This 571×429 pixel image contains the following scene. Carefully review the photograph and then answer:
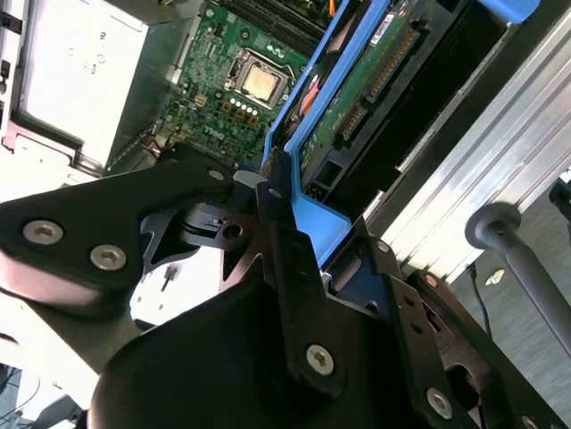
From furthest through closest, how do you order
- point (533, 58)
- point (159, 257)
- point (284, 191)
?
point (533, 58) > point (284, 191) > point (159, 257)

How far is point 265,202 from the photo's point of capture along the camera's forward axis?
10.9 cm

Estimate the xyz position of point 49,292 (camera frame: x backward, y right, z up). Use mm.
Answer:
(-62, -42, -14)

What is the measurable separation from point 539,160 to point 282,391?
0.559m

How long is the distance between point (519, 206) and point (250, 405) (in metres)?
0.583

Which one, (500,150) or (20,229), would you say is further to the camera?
(500,150)

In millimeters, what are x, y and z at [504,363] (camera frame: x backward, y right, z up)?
(-95, 60, -41)

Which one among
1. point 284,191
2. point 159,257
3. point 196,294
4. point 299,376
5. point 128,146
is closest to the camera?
point 299,376

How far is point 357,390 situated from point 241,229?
56 mm

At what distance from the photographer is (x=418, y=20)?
107mm

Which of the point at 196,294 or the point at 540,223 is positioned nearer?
the point at 196,294

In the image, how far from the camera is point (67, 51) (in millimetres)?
271

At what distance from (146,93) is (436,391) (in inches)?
14.06

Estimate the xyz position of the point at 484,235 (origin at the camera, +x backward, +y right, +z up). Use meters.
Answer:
(-0.528, 0.302, -0.035)

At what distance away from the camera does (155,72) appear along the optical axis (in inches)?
13.51

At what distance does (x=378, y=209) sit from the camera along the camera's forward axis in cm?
32.7

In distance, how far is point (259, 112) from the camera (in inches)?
17.15

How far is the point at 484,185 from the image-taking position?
0.503 metres

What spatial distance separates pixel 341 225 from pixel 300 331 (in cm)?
6.6

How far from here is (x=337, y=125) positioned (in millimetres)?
128

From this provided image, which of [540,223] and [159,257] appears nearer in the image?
[159,257]

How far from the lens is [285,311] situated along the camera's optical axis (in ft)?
0.235

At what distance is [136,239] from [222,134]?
393 millimetres
